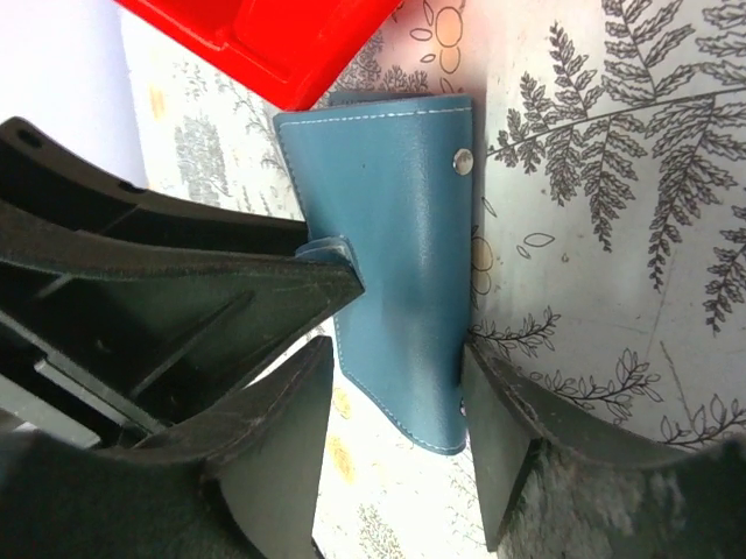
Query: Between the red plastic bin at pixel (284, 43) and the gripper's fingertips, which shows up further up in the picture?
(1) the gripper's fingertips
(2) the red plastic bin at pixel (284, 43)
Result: 2
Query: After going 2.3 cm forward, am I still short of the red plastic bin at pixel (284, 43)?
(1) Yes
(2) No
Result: 1
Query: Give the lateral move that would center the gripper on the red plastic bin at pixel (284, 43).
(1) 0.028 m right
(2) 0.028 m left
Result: 2
